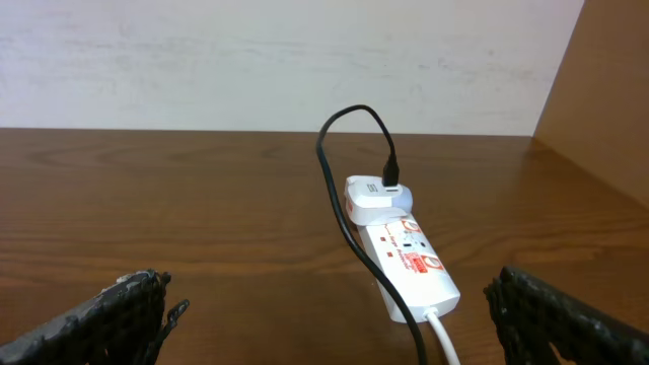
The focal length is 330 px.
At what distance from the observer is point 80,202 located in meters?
0.401

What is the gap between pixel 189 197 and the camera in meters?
0.426

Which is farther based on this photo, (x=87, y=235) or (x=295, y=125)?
(x=295, y=125)

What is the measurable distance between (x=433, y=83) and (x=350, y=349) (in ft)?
1.679

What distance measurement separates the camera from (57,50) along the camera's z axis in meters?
0.504

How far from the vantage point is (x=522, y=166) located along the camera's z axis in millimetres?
573

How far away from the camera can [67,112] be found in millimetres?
552

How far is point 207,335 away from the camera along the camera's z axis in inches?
10.38

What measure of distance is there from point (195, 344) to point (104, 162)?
1.170ft

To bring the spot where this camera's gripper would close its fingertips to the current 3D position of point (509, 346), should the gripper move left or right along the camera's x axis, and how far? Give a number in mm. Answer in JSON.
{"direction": "right", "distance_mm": 47}

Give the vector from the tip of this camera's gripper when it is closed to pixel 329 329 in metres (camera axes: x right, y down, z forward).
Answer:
(0.007, 0.089, 0.180)

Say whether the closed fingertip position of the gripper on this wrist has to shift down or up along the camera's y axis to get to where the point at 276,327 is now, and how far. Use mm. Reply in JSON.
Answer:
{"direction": "down", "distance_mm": 88}

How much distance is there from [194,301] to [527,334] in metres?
0.278

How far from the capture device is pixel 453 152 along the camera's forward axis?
0.603m

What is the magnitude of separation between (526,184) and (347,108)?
32.5 cm

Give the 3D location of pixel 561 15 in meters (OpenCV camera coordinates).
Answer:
(0.428, -0.295, 0.581)

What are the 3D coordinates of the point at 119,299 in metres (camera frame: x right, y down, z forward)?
(-0.048, 0.028, 0.077)

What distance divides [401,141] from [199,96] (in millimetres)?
375

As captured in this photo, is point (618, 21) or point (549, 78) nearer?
point (618, 21)

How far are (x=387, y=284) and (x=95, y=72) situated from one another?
55.5cm

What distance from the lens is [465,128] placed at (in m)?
0.676

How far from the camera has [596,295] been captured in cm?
32.9

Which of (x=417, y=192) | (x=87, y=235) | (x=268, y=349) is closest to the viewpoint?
(x=268, y=349)

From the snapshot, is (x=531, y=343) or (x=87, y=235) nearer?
(x=531, y=343)

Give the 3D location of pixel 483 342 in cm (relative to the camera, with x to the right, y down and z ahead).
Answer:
(13.6, 13.6, 27.4)

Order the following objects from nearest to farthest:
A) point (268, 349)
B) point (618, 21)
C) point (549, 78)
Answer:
point (268, 349) → point (618, 21) → point (549, 78)

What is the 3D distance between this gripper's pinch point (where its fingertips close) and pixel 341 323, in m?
0.206
